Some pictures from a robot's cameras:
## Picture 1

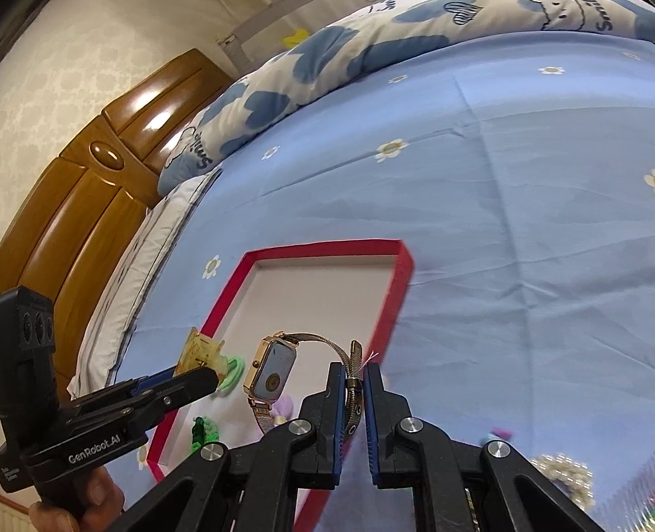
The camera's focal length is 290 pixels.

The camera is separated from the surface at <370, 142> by 39 centimetres.
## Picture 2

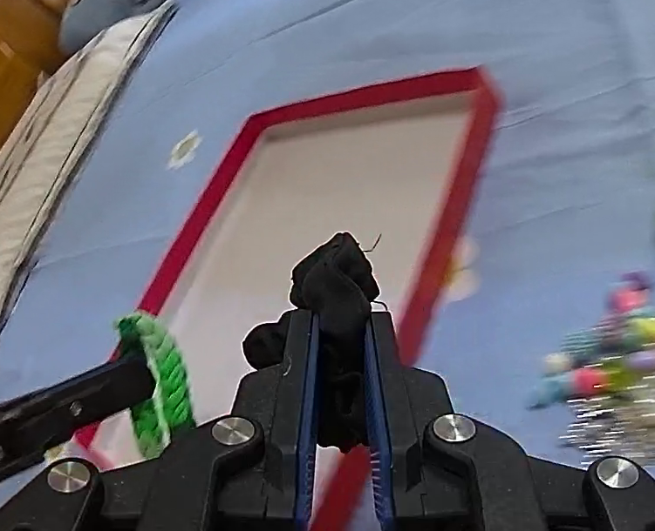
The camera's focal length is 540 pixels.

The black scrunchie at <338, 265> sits 13 centimetres from the camera.
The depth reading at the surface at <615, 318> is 18 centimetres.
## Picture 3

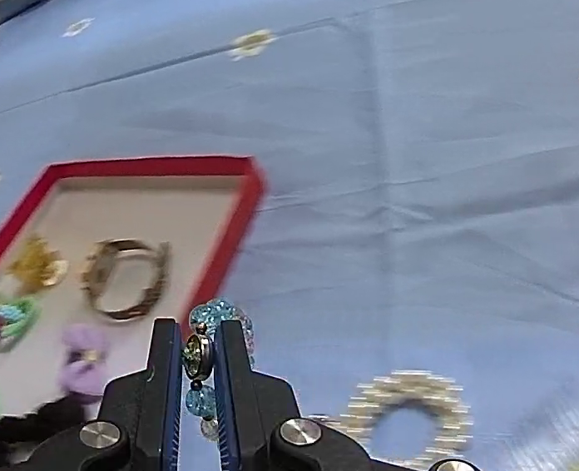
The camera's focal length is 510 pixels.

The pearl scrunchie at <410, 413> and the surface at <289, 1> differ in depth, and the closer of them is the pearl scrunchie at <410, 413>.
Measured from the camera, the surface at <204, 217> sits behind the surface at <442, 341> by 10 centimetres.
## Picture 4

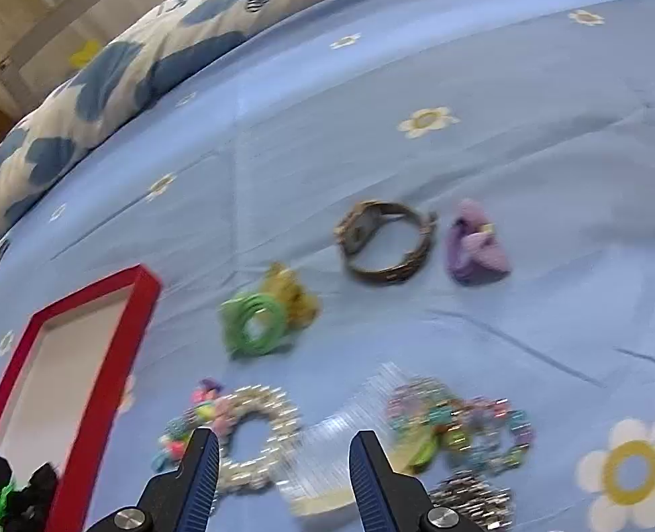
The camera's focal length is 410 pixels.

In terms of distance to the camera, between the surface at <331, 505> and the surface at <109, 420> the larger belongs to the surface at <109, 420>.
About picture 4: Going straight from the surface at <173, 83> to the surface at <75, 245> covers 46 centimetres.
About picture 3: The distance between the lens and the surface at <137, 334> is 30 centimetres.
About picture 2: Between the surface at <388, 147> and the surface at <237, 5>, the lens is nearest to the surface at <388, 147>.
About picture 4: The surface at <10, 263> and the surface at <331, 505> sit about 83 centimetres from each other.
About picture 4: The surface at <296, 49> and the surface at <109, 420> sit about 61 centimetres from each other.
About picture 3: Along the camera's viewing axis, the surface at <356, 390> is 24 centimetres out.
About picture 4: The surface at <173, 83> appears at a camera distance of 79 centimetres.
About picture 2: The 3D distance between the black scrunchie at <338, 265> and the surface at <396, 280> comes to 15 centimetres.
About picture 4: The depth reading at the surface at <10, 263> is 66 centimetres.
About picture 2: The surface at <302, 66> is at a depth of 45 centimetres.
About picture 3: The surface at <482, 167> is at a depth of 30 centimetres.
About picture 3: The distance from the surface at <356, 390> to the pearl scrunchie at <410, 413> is 3 centimetres.
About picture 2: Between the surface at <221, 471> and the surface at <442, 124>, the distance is 28 centimetres.
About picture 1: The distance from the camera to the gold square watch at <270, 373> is 14 centimetres.
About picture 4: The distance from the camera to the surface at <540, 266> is 20 centimetres.
